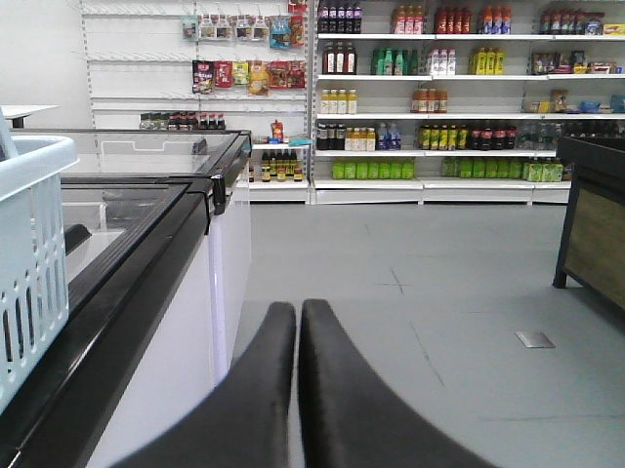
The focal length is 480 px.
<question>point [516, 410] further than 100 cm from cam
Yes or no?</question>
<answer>yes</answer>
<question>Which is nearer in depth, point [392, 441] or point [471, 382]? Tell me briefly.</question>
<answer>Point [392, 441].</answer>
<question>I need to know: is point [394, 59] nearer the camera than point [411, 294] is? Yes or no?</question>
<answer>no</answer>
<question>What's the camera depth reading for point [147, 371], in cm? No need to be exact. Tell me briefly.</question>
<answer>55 cm, roughly.</answer>
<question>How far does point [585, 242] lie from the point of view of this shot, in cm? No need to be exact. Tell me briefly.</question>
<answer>Its depth is about 227 cm.</answer>
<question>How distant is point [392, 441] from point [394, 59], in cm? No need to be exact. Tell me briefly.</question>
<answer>Roughly 415 cm.</answer>
